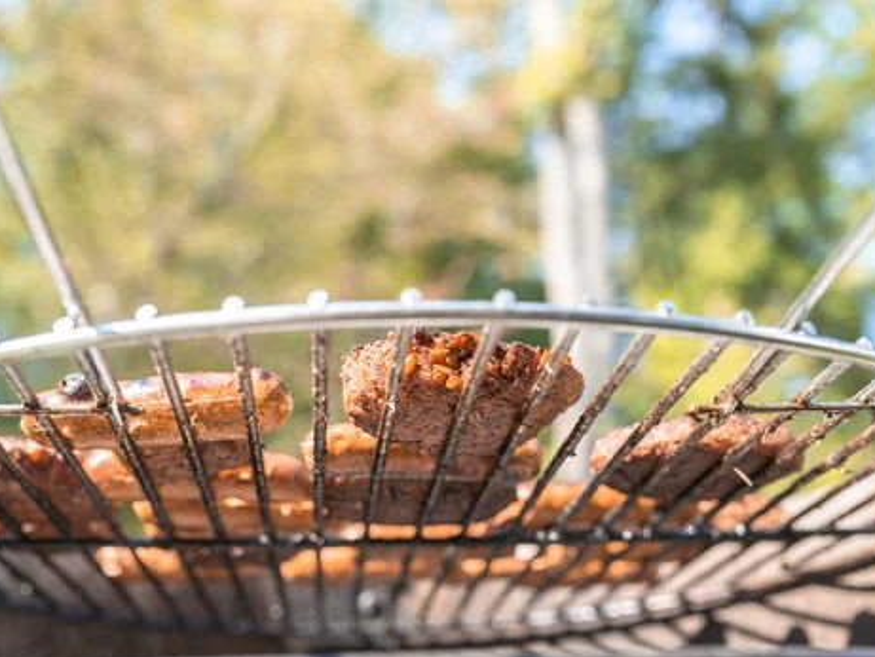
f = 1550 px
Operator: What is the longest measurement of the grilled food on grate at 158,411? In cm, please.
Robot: 10.0
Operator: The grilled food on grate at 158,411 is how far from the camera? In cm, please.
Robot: 56.0
